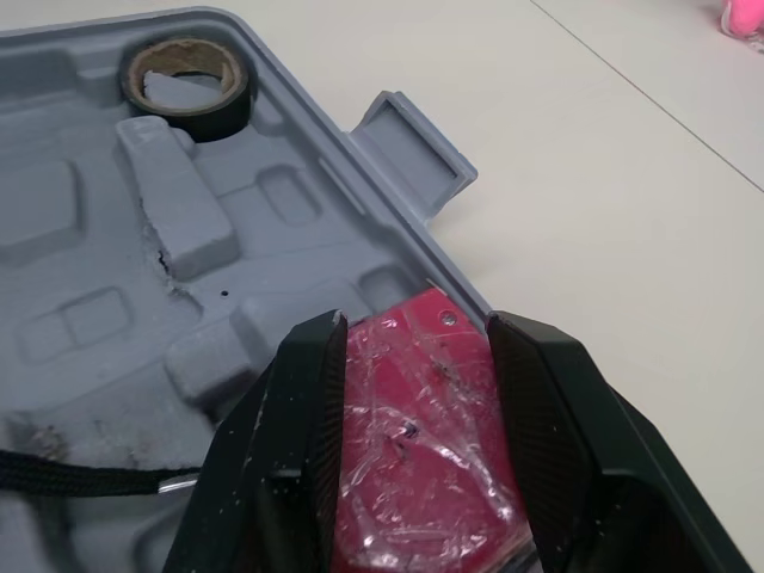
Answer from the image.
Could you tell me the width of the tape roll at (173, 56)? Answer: I'd say 46 millimetres.
